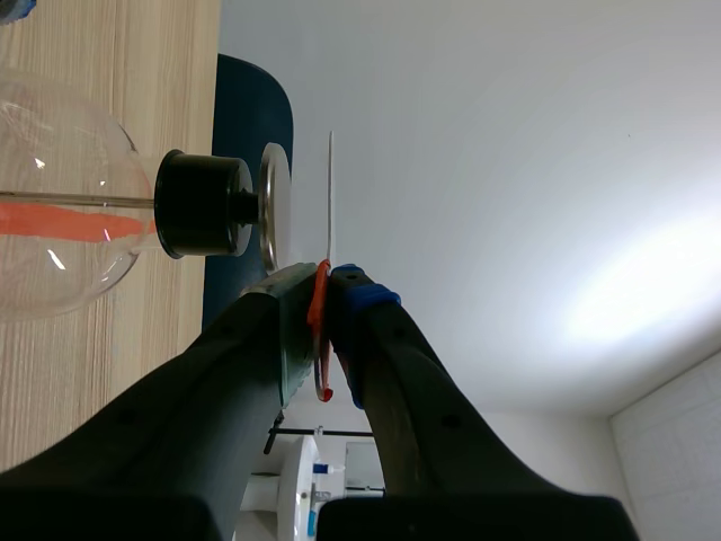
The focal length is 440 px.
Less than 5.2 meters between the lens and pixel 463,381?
yes
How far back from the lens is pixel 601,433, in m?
It's about 2.389 meters away.
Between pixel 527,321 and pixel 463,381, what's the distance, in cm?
roughly 58.9 centimeters
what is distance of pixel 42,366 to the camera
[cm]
25.7 centimeters from the camera.
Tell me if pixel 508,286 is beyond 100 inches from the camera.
no
